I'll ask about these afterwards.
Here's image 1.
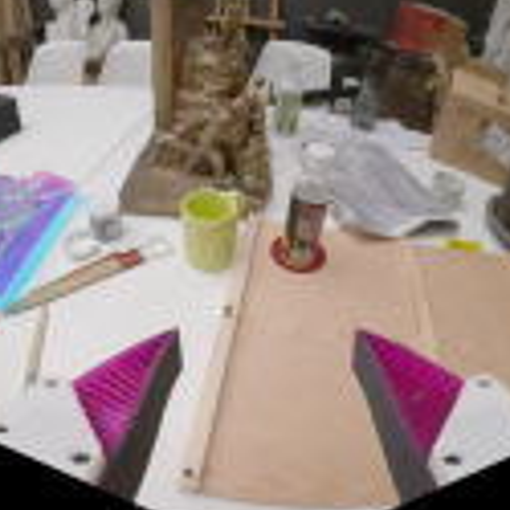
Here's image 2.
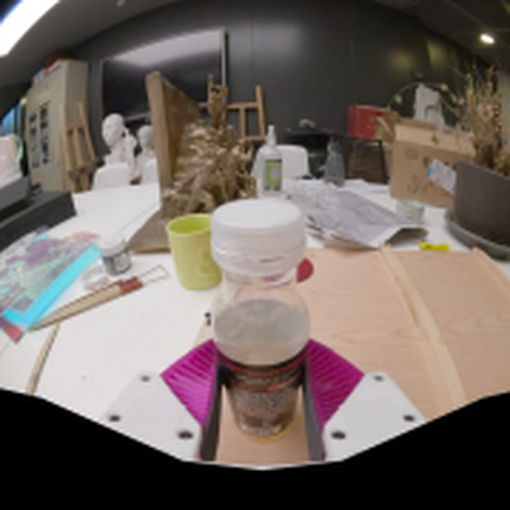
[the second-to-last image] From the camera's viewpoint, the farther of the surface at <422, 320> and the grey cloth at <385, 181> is the grey cloth at <385, 181>.
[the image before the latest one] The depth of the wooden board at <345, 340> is 45.8 centimeters.
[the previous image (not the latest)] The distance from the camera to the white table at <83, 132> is 82.5 centimeters.
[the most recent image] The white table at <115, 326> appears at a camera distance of 30.0 centimeters.
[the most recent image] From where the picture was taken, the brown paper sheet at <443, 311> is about 28.1 centimeters away.
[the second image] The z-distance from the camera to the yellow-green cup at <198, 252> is 34.2 centimeters.
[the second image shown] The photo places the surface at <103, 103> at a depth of 197.1 centimeters.
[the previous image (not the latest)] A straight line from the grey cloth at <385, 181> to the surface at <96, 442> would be 79.0 centimeters long.
